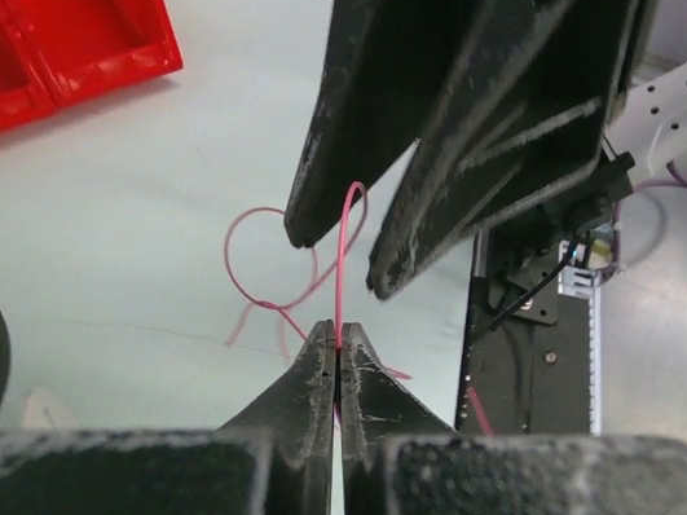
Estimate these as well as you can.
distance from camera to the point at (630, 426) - 49.4 centimeters.
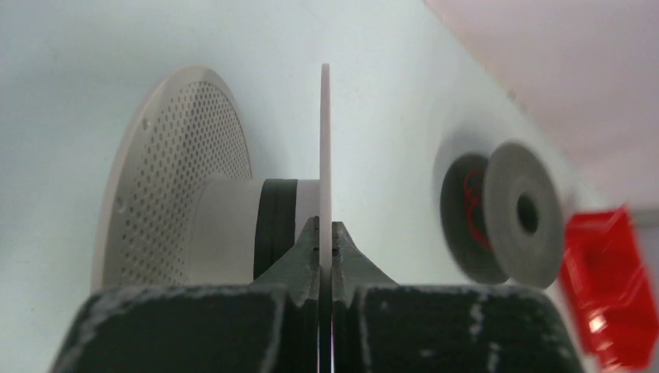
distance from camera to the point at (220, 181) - 18.5 centimeters.
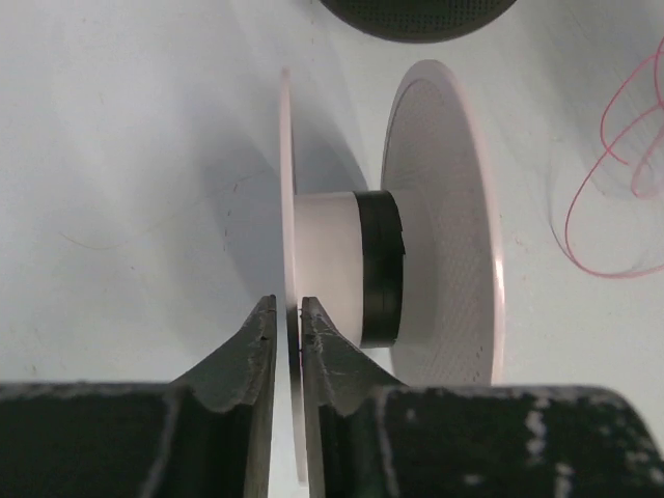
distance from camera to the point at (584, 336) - 34.2 centimeters.
